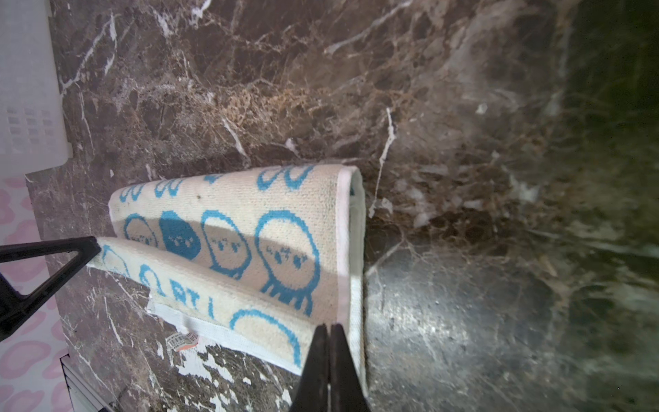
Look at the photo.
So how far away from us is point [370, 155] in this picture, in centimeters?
about 12.7 centimeters
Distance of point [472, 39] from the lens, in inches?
about 3.9 inches
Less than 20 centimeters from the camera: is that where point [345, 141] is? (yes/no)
yes
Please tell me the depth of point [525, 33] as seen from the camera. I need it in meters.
about 0.090 meters
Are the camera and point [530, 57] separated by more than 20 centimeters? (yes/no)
no
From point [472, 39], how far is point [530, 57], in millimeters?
about 23 millimeters
